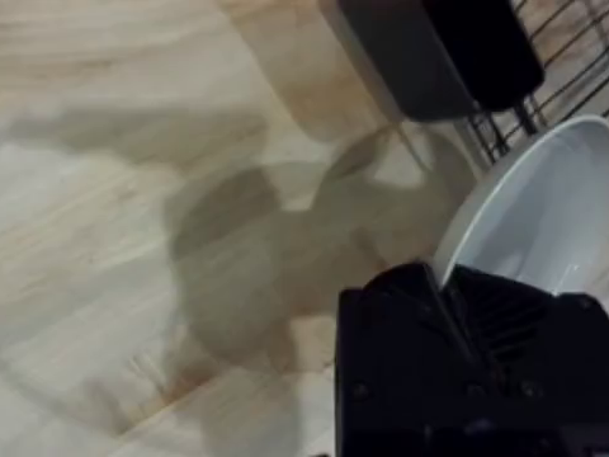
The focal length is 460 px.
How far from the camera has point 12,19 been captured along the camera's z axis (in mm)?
302

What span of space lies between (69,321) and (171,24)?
0.216m

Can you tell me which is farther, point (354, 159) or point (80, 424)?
point (354, 159)

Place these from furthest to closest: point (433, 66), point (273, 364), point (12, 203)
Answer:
1. point (273, 364)
2. point (12, 203)
3. point (433, 66)

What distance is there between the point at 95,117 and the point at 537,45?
0.394m

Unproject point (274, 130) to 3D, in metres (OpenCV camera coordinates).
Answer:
(-0.023, -0.076, 0.357)

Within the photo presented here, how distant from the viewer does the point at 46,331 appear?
1.033 ft

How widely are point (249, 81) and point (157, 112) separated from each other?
7.0 cm

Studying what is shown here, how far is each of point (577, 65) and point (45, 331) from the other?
0.519 meters

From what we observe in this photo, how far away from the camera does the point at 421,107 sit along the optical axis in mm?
326

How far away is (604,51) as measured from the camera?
458 millimetres

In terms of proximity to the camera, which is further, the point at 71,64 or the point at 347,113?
the point at 347,113

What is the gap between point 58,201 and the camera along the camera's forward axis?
12.38 inches

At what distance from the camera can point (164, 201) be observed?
0.335 metres

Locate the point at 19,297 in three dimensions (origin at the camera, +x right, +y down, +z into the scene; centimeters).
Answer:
(-18.5, 4.5, 31.0)

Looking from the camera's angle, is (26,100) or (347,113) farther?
(347,113)

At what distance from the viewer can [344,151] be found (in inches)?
14.82

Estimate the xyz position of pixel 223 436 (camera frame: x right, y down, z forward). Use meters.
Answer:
(-0.061, 0.159, 0.355)

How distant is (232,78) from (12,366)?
246 millimetres

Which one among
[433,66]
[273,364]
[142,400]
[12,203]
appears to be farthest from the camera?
[273,364]

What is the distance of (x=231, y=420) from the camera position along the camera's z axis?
1.170ft

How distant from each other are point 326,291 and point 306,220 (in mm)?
61

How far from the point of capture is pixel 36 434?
12.41 inches
